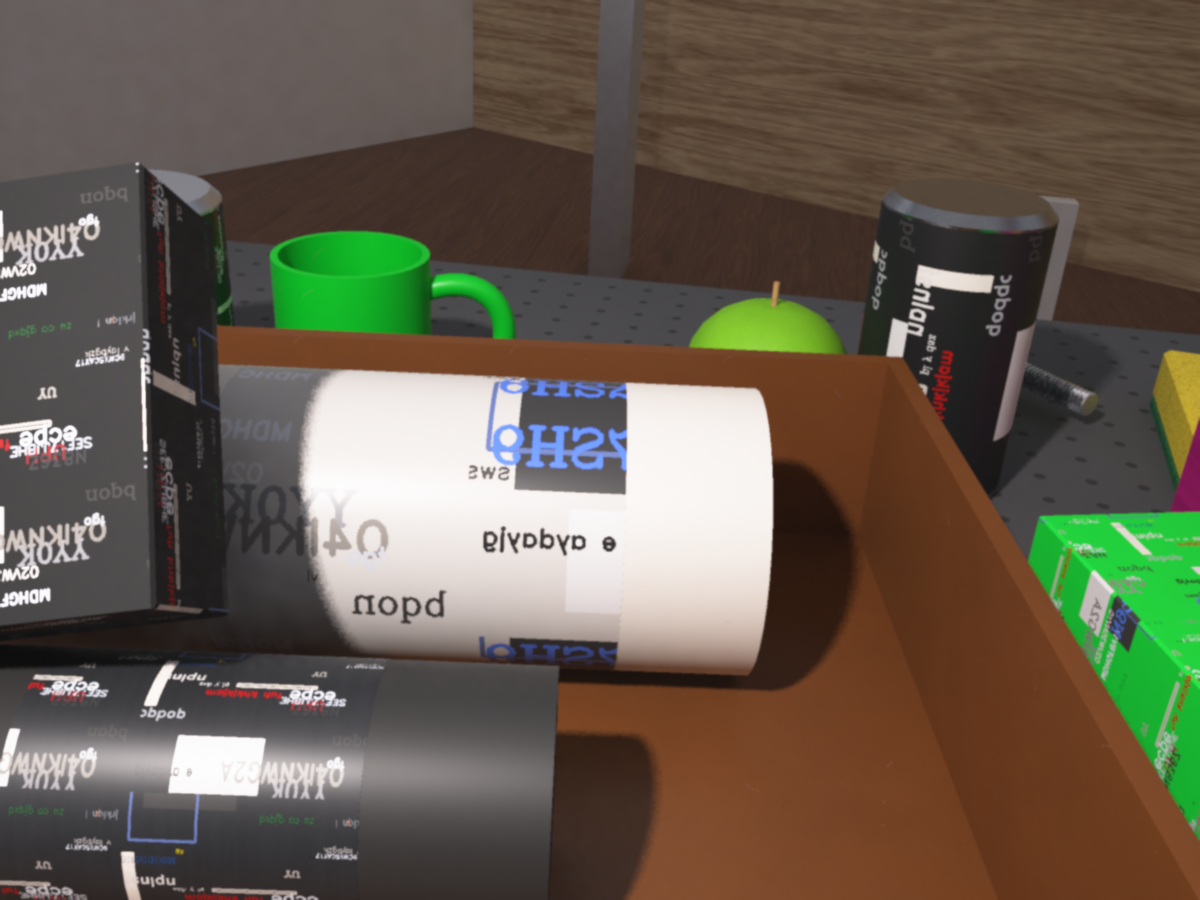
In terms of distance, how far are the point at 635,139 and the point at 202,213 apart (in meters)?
2.398

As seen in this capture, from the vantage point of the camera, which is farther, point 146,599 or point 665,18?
point 665,18

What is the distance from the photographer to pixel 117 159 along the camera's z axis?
127.87 inches

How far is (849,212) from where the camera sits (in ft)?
11.310

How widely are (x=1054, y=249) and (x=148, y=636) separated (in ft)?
7.867

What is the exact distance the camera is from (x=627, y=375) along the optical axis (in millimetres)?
416

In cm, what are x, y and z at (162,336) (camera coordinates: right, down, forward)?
(-9.5, -2.5, 25.1)

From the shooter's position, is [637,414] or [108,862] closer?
[108,862]

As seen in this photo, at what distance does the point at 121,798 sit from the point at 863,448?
0.926ft

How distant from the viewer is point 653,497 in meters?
0.314

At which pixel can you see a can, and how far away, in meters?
(961, 302), 0.430 meters

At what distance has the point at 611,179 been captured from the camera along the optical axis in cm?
260.7

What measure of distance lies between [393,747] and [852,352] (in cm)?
43.8

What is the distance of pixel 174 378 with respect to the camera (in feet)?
0.835

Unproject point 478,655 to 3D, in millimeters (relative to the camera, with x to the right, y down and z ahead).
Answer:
(-35, 59, 334)

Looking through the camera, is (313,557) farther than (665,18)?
No

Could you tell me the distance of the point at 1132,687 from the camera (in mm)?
303

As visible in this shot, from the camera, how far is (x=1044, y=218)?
0.426 meters
